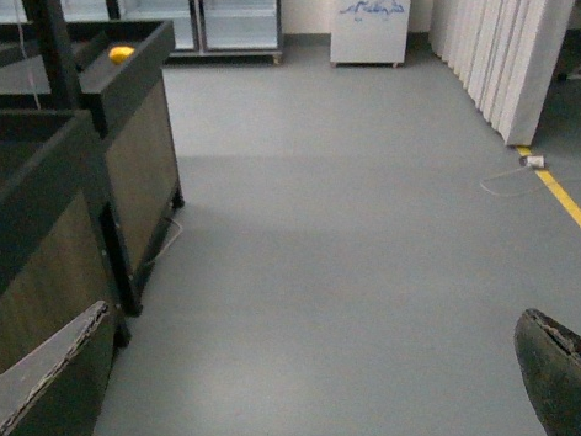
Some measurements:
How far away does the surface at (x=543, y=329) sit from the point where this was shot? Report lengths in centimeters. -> About 9.3 centimeters
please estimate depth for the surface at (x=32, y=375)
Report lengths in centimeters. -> About 7.4 centimeters
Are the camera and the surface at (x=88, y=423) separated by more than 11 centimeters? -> No
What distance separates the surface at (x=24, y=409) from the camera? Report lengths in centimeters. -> About 6.9 centimeters
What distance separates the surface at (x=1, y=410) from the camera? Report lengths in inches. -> About 2.7 inches
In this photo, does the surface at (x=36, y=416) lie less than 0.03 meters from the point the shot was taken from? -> No
